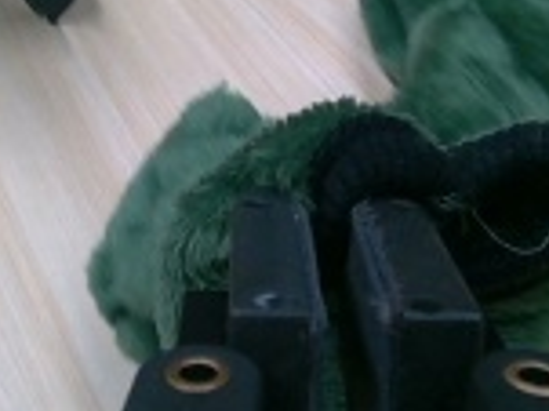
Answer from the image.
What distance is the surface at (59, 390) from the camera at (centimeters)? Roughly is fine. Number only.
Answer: 19
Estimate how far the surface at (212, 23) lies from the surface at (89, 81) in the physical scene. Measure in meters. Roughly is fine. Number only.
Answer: 0.05
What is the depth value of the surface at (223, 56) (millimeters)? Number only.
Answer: 264
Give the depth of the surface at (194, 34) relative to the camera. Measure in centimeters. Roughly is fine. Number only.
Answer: 27
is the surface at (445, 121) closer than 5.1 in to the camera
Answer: No.
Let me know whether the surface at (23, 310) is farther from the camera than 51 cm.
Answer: No.
